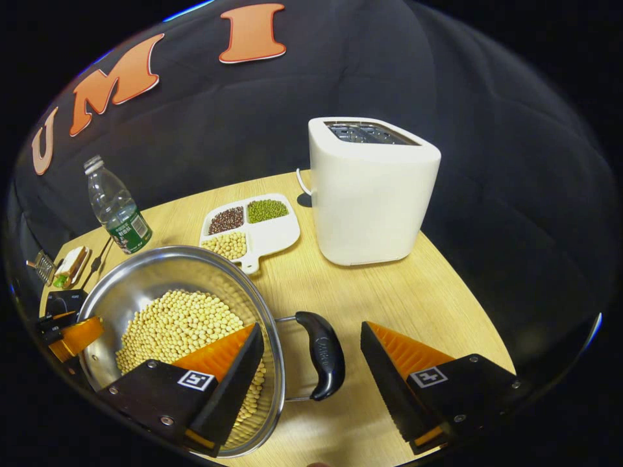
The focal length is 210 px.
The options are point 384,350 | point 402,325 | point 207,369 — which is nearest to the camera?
point 207,369

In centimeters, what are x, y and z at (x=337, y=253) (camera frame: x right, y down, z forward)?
(2.8, 2.4, 22.4)

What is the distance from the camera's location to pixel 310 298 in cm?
21.5

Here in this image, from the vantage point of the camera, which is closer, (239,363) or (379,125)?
(239,363)

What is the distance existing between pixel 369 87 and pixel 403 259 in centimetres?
51.7

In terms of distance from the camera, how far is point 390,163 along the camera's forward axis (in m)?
0.153

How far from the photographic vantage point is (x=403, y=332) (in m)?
0.173

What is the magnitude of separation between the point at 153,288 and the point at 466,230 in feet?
2.326

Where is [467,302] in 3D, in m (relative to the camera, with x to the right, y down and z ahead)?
(0.189, 0.093, 0.184)

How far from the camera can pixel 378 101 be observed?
0.444 metres

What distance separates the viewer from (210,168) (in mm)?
485

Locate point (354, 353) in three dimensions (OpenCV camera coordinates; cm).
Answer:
(4.1, 12.8, 16.2)

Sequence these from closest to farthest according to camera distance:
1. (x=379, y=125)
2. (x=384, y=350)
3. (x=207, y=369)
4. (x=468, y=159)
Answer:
(x=207, y=369), (x=384, y=350), (x=379, y=125), (x=468, y=159)

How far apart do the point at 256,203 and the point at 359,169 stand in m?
0.231

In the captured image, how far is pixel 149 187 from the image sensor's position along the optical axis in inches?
17.41

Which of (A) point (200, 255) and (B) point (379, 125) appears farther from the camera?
(B) point (379, 125)

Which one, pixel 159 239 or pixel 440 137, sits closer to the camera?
pixel 159 239

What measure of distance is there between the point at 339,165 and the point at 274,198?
21.2cm

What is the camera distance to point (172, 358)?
0.480 feet

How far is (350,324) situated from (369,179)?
0.515 ft

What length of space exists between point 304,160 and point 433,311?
51.8cm

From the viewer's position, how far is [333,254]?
22.8 centimetres

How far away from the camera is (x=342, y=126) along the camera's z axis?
0.859ft
